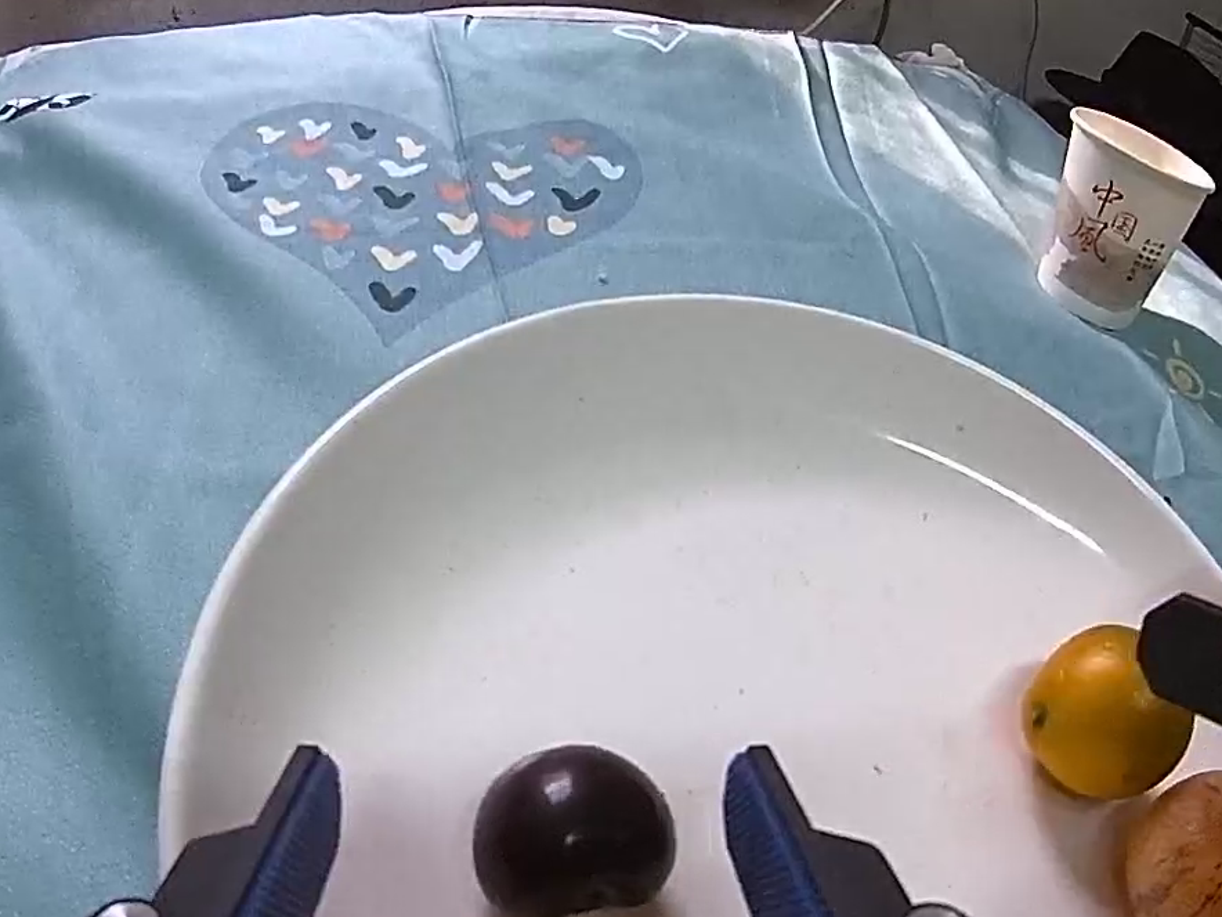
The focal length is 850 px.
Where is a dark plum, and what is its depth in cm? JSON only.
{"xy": [574, 836], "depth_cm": 12.4}
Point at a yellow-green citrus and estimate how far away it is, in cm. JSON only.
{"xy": [1103, 715], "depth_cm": 14.5}
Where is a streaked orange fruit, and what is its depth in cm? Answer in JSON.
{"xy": [1207, 866], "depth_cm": 12.0}
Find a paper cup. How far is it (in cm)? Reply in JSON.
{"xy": [1127, 234], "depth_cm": 27.2}
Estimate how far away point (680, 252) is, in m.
0.286
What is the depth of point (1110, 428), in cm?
25.8
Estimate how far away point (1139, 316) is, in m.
0.314
